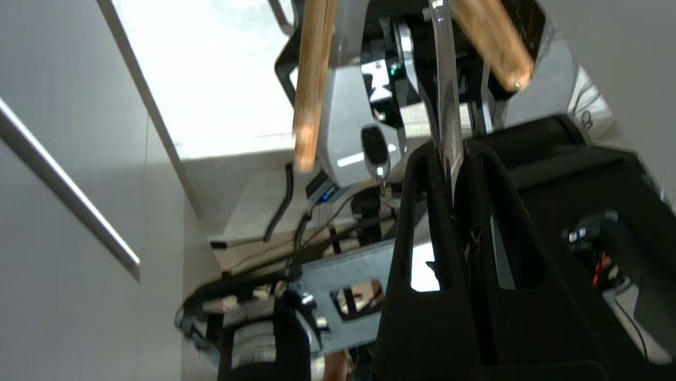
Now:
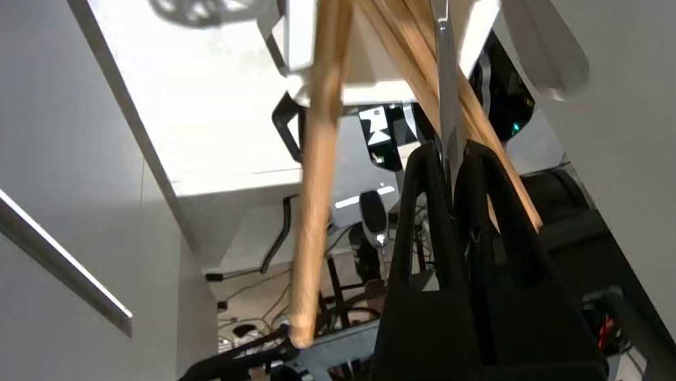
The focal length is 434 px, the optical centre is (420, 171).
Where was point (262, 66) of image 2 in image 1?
[264, 23]
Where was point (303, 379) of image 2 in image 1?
[306, 301]
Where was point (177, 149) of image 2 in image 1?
[180, 110]
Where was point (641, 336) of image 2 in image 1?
[637, 260]
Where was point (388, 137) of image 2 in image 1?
[389, 94]
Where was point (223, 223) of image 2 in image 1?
[226, 188]
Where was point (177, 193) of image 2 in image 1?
[180, 156]
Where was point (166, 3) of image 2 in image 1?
out of view
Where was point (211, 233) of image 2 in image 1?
[214, 198]
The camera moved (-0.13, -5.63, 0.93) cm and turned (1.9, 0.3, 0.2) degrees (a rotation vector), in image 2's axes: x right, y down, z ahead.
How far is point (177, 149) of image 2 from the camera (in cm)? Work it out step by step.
Match in image 1: (180, 110)
Lens distortion: small
With the camera's turn undone = (180, 110) rotated by (-1.9, -0.3, -0.2) degrees = (178, 125)
Parallax in y = 125 - 149 = -24 px
Pixels from centre = 125 - 171 = -46 px
Depth = (focal length * move down - pixels from centre * move ahead) / parallax = (434 * (-5.63) - (-46) * 0.93) / (-24) = (-2443.42 - (-42.78)) / (-24) = -2400.64 / (-24) = 100.0 cm
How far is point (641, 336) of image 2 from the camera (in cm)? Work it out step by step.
Match in image 1: (637, 260)
Lens distortion: small
With the camera's turn undone = (637, 260) rotated by (-1.9, -0.3, -0.2) degrees = (636, 274)
Parallax in y = 274 - 336 = -62 px
Pixels from centre = 274 - 171 = 103 px
Depth = (focal length * move down - pixels from centre * move ahead) / parallax = (434 * (-5.63) - 103 * 0.93) / (-62) = (-2443.42 - 95.79) / (-62) = -2539.21 / (-62) = 41.0 cm
